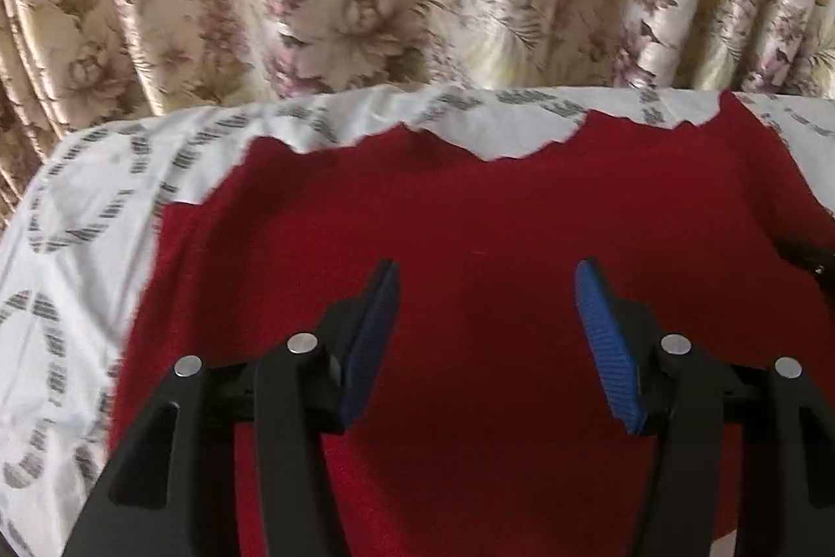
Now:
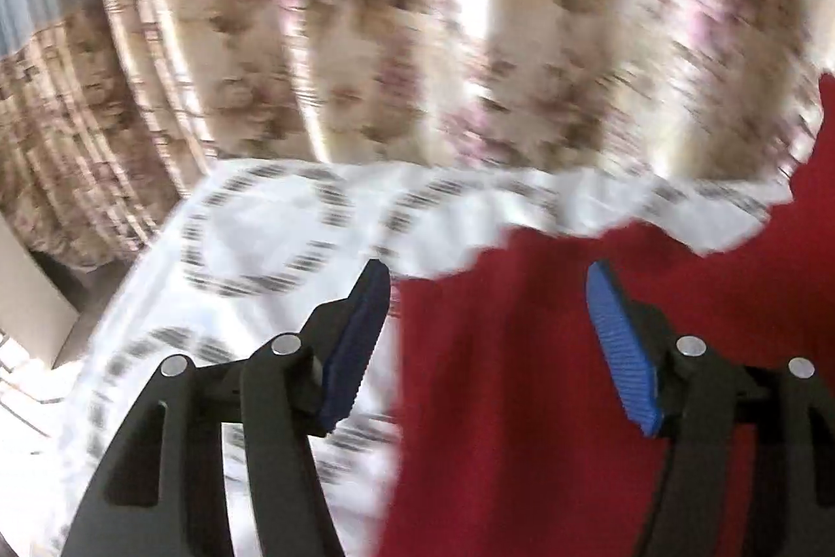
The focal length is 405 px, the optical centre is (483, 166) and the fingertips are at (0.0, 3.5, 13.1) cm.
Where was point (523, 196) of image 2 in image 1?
[298, 118]
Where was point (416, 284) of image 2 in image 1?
[176, 207]
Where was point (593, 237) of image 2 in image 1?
[348, 146]
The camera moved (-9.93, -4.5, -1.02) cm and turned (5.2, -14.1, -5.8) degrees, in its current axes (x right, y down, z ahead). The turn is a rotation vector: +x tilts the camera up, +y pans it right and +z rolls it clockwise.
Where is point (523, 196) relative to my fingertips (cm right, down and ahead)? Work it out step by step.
Match in image 1: (298, 118)
Lens distortion: too large to triangulate
Estimated depth ≈ 33.3 cm
Right of the camera = (x - centre x) × depth / focal length = (523 - 483) × 33.3 / 405 = 3.3 cm
Down from the camera = (y - centre y) × depth / focal length = (196 - 166) × 33.3 / 405 = 2.5 cm
Offset = (right, down, depth) - fingertips = (3.3, 2.5, 33.3) - (0.0, 3.5, 13.1) = (3.3, -1.0, 20.2) cm
Between the fingers? no
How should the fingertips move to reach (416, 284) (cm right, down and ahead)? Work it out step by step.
Match in image 1: (176, 207)
Lens distortion: too large to triangulate
Estimated depth ≈ 24.2 cm
Right of the camera ≈ -4.1 cm
Down from the camera ≈ 7.3 cm
Offset = (right, down, depth) - fingertips = (-4.1, 7.3, 24.2) - (0.0, 3.5, 13.1) = (-4.1, 3.8, 11.1) cm
Between the fingers? no
